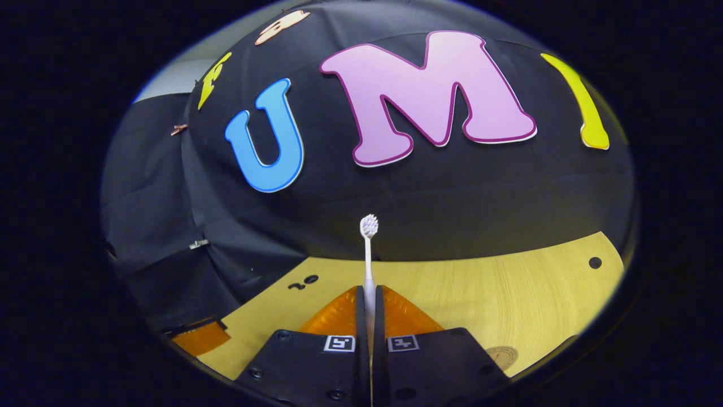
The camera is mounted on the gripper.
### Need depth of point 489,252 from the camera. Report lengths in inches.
14.1 inches

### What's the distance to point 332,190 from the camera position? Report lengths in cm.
41.5 centimeters

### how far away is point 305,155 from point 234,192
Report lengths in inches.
15.6 inches

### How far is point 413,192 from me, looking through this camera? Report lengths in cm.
35.3 centimeters

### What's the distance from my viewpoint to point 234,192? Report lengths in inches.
21.9 inches

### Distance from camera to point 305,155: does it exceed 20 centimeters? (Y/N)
Y

